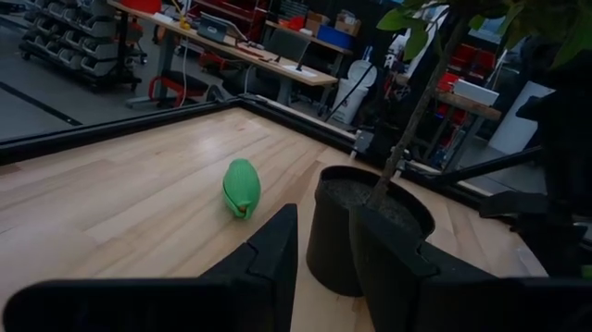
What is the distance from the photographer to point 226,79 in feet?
9.948

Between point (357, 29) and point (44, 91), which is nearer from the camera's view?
point (44, 91)

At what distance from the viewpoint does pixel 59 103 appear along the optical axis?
257.4 cm

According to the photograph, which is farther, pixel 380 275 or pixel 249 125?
pixel 249 125

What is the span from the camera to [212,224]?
1.107ft

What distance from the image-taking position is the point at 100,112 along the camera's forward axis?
2.631m

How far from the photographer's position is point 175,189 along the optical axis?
1.227 ft

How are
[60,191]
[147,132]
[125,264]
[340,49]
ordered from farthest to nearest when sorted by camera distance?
1. [340,49]
2. [147,132]
3. [60,191]
4. [125,264]

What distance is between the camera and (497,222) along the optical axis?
0.628m

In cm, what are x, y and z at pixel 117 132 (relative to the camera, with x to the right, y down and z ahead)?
(-26.2, -4.9, 43.9)

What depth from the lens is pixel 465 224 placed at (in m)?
0.560

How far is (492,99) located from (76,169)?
7.223 feet

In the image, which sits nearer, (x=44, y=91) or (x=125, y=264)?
(x=125, y=264)

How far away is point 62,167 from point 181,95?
2842 millimetres

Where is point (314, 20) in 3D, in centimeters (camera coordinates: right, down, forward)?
(23.7, -186.5, 384.9)

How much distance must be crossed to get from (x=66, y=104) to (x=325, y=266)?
3.117m

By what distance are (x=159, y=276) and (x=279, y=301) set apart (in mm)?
233

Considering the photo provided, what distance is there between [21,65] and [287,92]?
8.989 feet

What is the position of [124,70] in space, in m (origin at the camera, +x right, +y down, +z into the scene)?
(-1.870, -1.041, 3.269)

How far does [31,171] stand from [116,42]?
3502 millimetres

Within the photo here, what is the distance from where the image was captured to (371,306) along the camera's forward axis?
0.083 m

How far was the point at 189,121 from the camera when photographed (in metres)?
0.582

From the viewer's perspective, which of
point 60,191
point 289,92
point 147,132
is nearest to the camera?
point 60,191
